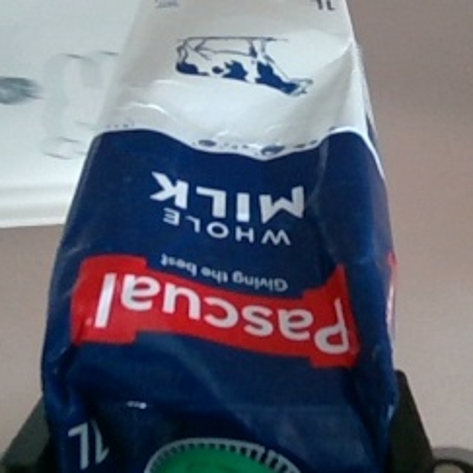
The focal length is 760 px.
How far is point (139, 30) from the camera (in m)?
0.196
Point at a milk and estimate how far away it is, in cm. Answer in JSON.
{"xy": [228, 242], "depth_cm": 12.9}
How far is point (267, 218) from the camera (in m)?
0.134
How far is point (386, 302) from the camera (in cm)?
12.3
